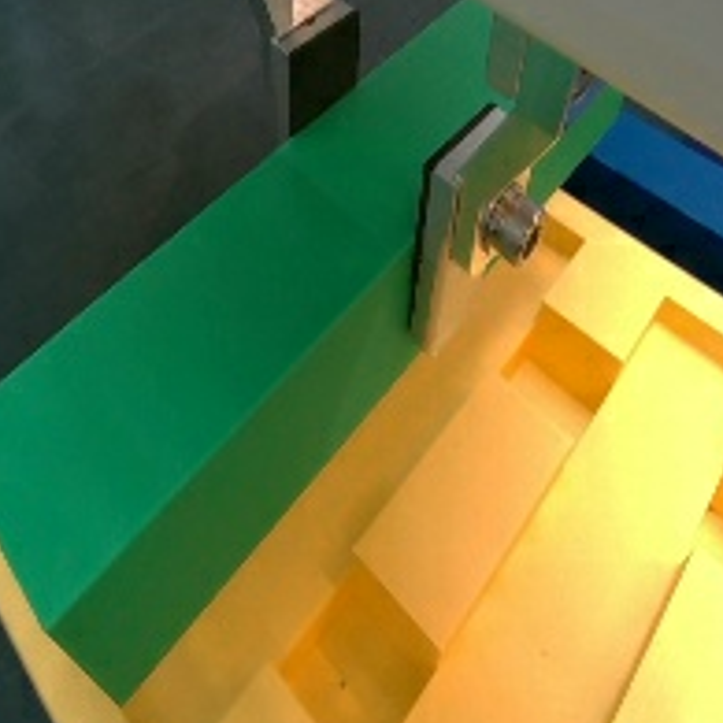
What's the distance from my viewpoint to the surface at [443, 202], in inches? ~4.2 in
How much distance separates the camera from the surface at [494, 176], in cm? ~10.8 cm
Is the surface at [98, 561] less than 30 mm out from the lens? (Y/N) N
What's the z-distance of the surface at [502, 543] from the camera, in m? ~0.171 m
